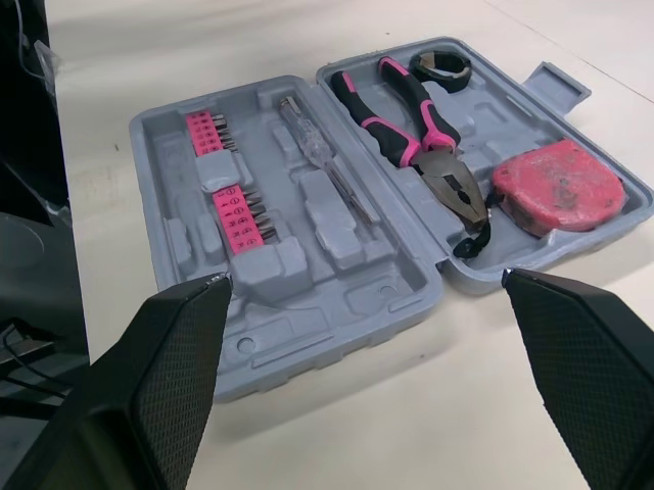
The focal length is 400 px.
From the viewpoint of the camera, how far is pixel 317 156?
248mm

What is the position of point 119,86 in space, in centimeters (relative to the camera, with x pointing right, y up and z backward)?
(-17.2, 13.0, -32.5)

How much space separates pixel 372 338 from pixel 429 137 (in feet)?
0.442

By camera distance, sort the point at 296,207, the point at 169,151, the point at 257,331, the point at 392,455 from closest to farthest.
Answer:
the point at 392,455 → the point at 257,331 → the point at 296,207 → the point at 169,151

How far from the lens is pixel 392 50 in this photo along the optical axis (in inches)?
12.16

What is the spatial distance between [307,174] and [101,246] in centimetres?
12.2

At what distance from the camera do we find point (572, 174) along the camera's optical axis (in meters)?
0.225

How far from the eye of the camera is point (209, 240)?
20.9 centimetres

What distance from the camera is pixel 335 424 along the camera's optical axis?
16.2cm

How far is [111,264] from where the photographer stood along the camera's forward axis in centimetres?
21.5

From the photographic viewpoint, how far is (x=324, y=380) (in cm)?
17.3

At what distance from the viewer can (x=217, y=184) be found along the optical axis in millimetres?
229

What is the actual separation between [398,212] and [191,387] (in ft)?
0.525

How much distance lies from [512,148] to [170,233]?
0.680ft

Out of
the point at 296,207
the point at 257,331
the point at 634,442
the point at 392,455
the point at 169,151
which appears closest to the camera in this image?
the point at 634,442

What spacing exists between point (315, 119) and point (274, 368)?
168mm

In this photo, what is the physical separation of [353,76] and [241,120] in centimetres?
9.2

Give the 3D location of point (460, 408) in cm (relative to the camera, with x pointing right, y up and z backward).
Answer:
(5.3, -6.7, -16.5)

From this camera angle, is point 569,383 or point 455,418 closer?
point 569,383

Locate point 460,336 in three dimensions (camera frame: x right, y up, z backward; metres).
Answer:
(0.059, -0.041, -0.184)

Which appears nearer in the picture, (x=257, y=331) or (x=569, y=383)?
(x=569, y=383)

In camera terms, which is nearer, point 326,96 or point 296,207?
point 296,207

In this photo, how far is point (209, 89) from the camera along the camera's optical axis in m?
0.317
